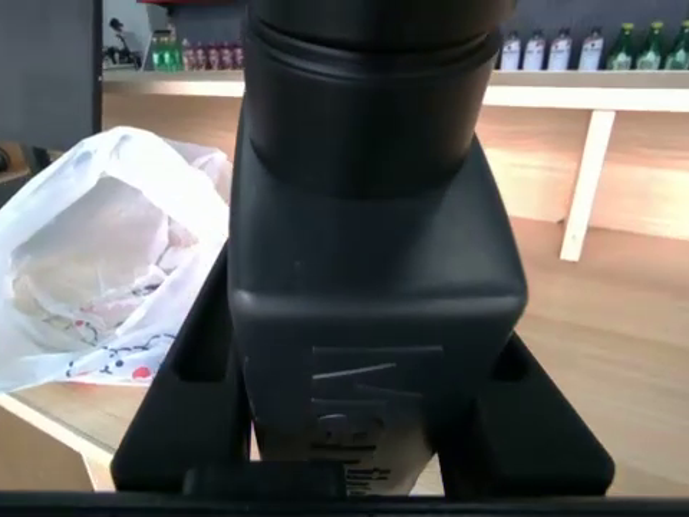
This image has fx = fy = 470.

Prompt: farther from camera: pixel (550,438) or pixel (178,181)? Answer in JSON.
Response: {"result": "pixel (178,181)"}

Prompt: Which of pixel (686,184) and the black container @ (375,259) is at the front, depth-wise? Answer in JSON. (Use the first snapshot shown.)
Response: {"result": "black container @ (375,259)"}

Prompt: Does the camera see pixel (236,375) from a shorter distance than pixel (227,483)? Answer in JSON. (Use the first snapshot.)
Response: {"result": false}

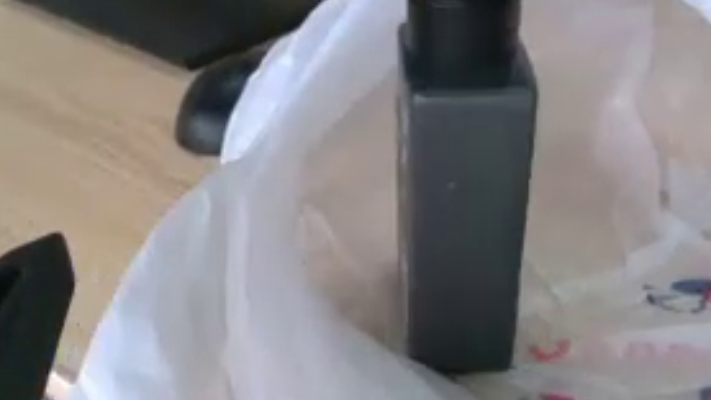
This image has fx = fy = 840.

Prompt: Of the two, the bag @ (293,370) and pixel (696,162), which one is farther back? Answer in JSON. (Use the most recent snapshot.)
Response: {"result": "pixel (696,162)"}

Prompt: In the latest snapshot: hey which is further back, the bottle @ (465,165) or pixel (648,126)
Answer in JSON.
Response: {"result": "pixel (648,126)"}

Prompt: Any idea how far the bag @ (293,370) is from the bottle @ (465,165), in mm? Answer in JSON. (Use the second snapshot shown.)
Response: {"result_mm": 73}

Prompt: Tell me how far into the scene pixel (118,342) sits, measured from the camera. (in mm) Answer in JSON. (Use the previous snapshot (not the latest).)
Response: {"result_mm": 357}

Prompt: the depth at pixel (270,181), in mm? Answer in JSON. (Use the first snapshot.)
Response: {"result_mm": 65}

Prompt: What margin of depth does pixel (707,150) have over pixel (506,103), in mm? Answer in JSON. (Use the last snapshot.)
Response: {"result_mm": 143}

